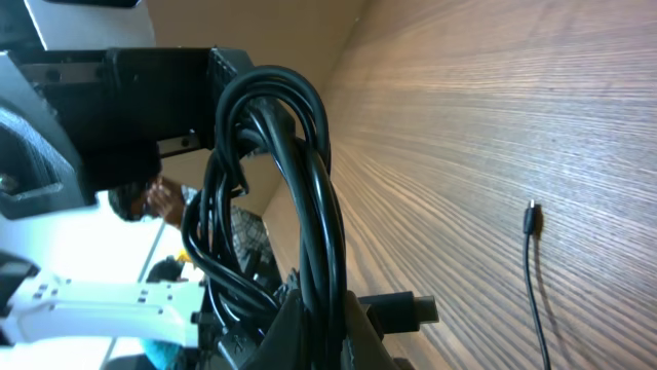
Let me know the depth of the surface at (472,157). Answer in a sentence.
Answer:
From the lens, the surface at (472,157) is about 343 mm away.
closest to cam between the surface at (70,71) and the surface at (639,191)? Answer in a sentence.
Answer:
Comparing how far the surface at (70,71) and the surface at (639,191) are from the camera, the nearer is the surface at (70,71).
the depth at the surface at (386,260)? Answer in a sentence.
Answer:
The z-distance from the camera to the surface at (386,260) is 403 mm.
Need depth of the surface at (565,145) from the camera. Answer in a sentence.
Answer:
The surface at (565,145) sits 262 mm from the camera.
